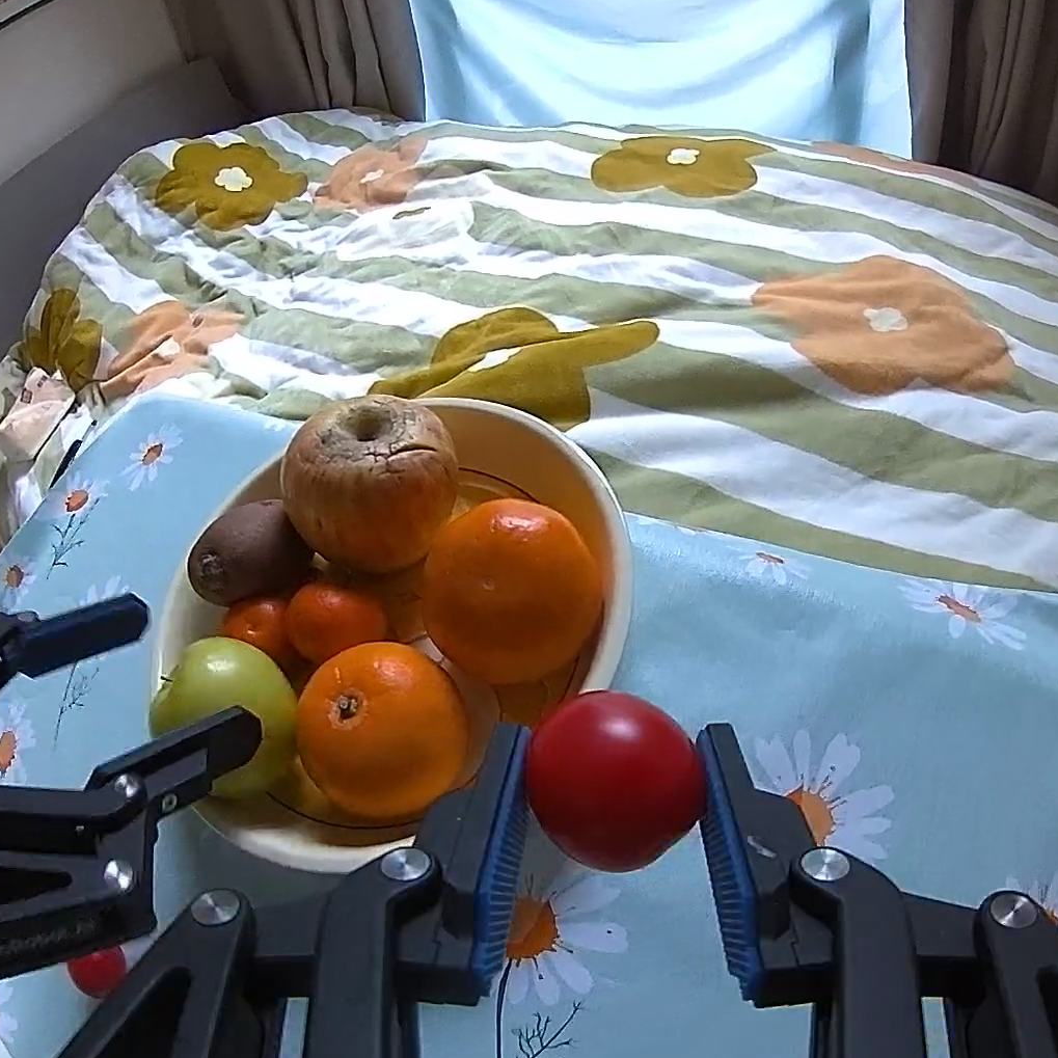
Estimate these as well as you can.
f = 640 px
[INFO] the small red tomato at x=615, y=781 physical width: 1.1 inches
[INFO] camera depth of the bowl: 10.4 inches
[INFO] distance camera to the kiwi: 8.5 inches
